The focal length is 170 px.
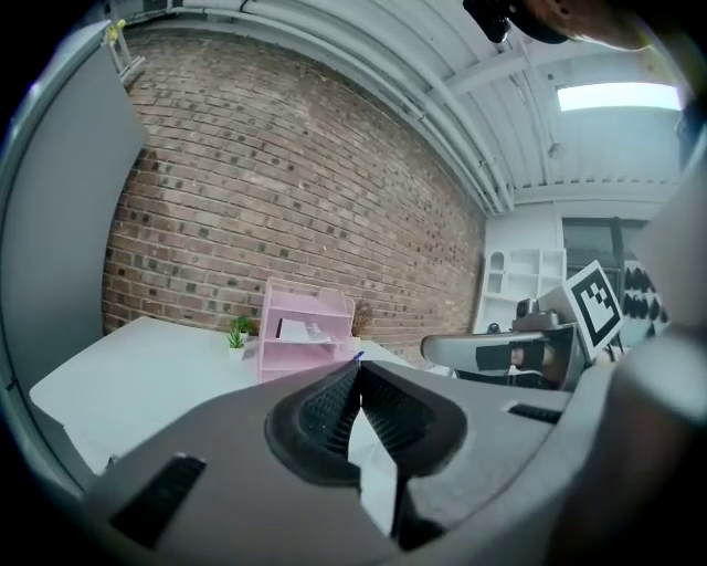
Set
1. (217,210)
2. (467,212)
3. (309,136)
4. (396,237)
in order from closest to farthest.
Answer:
(217,210) → (309,136) → (396,237) → (467,212)

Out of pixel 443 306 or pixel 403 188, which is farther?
pixel 443 306

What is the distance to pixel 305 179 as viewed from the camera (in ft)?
2.40

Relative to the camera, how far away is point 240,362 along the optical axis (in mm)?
445

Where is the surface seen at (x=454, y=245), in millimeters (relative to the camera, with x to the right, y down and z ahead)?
(1026, -351, 1557)

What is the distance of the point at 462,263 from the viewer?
66.85 inches

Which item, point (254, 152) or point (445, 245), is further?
point (445, 245)

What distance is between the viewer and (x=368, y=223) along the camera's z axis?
0.96 m

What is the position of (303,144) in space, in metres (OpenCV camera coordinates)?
(-0.267, -0.698, 0.696)

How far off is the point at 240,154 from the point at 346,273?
31.19 inches

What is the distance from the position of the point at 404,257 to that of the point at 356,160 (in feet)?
2.32

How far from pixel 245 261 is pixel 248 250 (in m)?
0.05

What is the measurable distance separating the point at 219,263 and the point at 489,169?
248.4 centimetres

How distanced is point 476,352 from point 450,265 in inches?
65.96

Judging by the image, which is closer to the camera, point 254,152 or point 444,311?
point 254,152

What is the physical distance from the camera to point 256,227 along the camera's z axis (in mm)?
646

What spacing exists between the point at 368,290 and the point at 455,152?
161.9 centimetres

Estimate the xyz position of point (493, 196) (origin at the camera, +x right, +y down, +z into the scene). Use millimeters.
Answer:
(1725, -1049, 1599)

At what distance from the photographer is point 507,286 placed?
164.0 cm

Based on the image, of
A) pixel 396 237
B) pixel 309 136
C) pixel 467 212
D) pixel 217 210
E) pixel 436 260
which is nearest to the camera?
pixel 217 210

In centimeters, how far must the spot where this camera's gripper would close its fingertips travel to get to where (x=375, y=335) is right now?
101.3

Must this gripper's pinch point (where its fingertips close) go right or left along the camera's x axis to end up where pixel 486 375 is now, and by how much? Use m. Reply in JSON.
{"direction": "right", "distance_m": 0.097}

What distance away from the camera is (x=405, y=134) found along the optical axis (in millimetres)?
1080

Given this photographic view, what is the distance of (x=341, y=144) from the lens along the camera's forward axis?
807 mm

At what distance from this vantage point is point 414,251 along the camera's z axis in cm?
120.8

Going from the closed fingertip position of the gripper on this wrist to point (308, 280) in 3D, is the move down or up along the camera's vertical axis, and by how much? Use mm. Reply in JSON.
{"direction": "up", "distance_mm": 52}

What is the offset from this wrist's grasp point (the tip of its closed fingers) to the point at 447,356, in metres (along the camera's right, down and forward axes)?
(0.068, 0.010, 0.009)
